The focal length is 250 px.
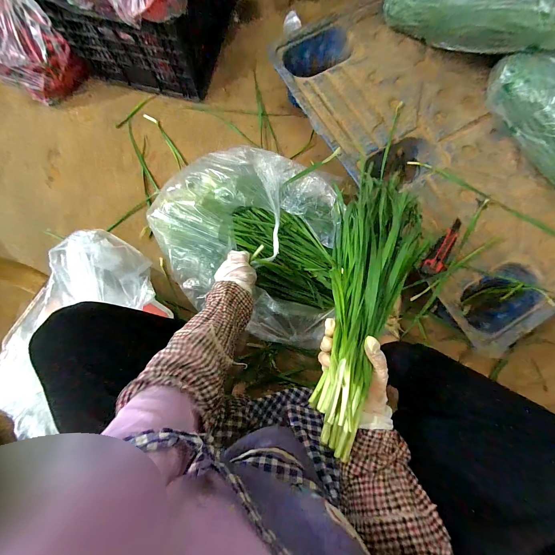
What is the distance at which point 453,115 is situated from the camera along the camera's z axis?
682mm

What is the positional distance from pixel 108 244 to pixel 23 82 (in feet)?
2.436

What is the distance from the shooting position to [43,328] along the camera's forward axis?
0.333m

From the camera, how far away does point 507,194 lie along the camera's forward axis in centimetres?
65.2

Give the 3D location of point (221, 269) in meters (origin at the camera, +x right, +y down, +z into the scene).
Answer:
(-0.115, -0.016, 0.522)

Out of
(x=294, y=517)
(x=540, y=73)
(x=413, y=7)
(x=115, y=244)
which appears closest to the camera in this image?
(x=294, y=517)

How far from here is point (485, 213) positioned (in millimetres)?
624

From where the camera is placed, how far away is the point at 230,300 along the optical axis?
0.432m

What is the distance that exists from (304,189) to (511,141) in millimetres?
541

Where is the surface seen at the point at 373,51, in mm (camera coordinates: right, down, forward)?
(270, -636, 719)

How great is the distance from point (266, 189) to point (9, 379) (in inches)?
24.79

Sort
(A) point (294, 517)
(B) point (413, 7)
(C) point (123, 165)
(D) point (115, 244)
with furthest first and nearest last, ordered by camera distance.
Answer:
(C) point (123, 165) > (B) point (413, 7) > (D) point (115, 244) > (A) point (294, 517)

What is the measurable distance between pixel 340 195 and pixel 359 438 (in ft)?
1.573

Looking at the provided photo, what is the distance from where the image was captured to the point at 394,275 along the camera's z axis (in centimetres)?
36.6

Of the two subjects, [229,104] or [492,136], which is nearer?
[492,136]

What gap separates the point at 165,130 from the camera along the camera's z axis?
2.694 feet

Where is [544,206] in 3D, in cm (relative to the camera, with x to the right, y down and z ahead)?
(65.9, -17.4, 62.8)

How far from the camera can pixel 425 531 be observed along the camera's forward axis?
267mm

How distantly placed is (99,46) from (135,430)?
1024mm

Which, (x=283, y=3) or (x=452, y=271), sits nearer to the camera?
(x=452, y=271)

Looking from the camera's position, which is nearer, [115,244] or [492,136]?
[115,244]

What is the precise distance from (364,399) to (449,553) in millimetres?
153

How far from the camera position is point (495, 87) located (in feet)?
1.934
